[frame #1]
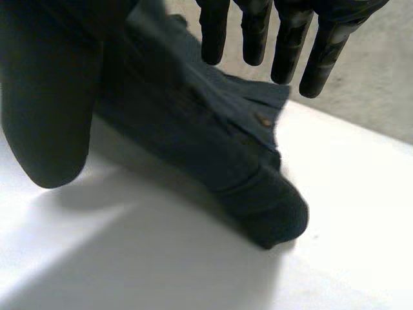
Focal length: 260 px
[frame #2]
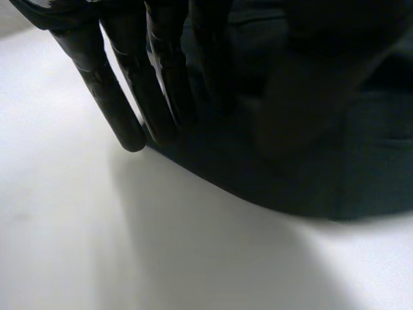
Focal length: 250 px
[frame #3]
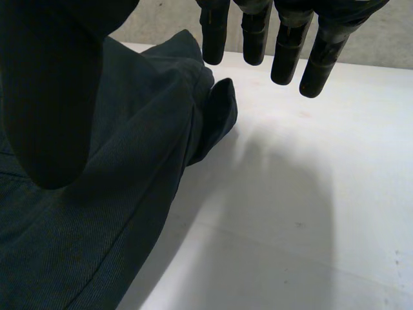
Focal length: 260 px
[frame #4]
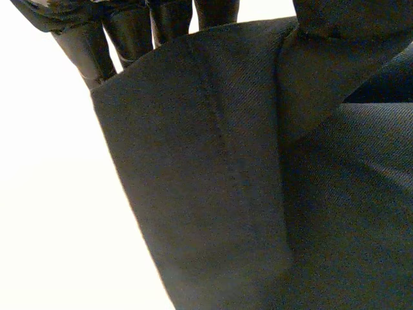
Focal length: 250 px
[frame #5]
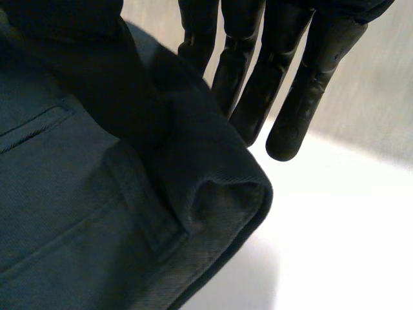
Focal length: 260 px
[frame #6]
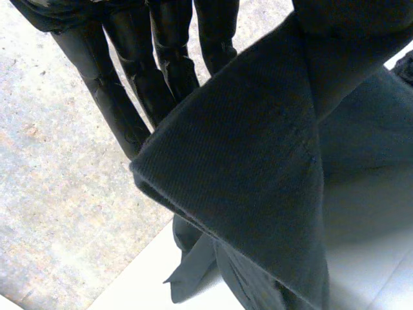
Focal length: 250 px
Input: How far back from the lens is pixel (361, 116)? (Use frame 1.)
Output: Close to 56.0 centimetres.
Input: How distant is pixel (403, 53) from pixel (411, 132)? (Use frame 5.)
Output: approx 15.0 centimetres
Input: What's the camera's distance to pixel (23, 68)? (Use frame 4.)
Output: That's 50.1 centimetres.
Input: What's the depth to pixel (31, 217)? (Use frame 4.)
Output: 48.1 centimetres, roughly.
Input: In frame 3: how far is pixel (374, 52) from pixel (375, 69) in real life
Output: I'd say 4.2 centimetres.
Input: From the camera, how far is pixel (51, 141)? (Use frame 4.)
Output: Its depth is about 50.6 centimetres.
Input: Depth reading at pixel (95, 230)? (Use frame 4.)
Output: Roughly 50.9 centimetres from the viewpoint.
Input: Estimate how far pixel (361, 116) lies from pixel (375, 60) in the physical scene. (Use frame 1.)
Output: The distance is about 11.9 centimetres.
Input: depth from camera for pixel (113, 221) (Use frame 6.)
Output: Looks like 66.9 centimetres.
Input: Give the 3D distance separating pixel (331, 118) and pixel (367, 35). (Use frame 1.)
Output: Around 17.8 centimetres, point to point.
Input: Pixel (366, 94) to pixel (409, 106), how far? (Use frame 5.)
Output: About 7.6 centimetres, straight-line.
